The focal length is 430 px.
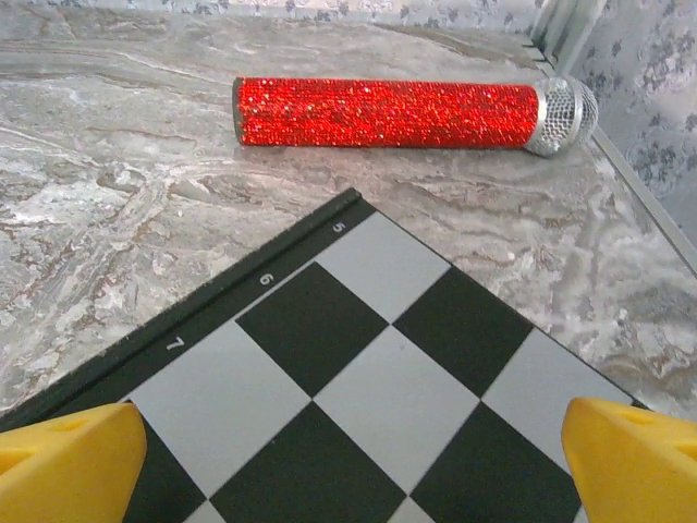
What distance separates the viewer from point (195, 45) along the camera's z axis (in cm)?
33.8

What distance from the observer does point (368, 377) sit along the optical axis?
14.2 cm

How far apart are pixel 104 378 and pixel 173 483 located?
41 millimetres

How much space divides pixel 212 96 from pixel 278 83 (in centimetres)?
7.4

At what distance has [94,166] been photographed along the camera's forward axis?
0.243 m

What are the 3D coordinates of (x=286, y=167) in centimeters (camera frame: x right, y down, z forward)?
(-3.9, -5.8, 26.1)

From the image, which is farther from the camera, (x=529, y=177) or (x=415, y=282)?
(x=529, y=177)

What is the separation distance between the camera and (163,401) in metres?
0.129

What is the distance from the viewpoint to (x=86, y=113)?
0.889 feet

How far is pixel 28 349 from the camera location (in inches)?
6.91

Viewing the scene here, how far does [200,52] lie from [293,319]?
27.6 centimetres

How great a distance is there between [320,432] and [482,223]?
16.7cm

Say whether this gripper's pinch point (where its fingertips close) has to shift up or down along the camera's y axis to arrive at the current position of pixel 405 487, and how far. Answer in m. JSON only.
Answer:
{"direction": "down", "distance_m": 0.030}

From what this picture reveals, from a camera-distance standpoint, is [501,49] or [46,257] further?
[501,49]

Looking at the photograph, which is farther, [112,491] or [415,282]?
[415,282]

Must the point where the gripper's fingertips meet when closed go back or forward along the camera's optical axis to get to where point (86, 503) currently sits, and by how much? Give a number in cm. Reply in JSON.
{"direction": "back", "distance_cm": 1.8}

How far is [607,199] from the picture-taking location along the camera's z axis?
0.278m

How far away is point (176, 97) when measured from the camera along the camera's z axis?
0.960ft

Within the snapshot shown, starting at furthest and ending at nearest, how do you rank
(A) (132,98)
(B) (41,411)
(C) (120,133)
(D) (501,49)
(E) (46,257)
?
(D) (501,49)
(A) (132,98)
(C) (120,133)
(E) (46,257)
(B) (41,411)

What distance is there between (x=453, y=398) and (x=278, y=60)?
0.982ft

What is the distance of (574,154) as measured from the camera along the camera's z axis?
305 mm

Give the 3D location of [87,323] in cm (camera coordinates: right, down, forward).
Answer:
(-11.5, 2.7, 18.5)

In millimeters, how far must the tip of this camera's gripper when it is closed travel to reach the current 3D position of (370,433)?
42

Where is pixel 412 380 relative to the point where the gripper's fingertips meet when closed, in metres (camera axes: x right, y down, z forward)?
(0.020, 0.004, 0.049)

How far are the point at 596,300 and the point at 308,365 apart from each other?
0.551 ft

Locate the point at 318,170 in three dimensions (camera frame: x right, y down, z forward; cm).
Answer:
(-1.9, -5.6, 26.3)

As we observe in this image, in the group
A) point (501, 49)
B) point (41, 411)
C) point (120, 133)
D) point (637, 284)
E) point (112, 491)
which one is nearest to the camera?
point (112, 491)
